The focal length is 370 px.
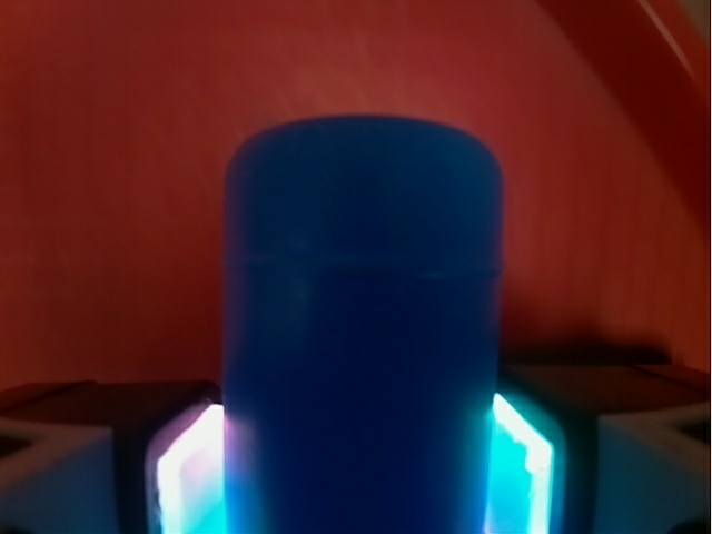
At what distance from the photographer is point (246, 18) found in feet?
0.278
